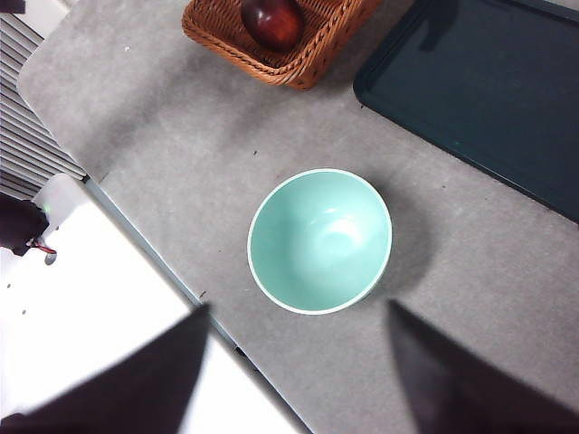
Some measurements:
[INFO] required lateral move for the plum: left
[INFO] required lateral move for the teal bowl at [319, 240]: right
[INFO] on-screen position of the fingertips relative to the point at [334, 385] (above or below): above
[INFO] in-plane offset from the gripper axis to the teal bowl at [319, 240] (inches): 0.8 to the right, 3.3 down
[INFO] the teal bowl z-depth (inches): 14.7
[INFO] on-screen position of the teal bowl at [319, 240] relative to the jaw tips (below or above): above
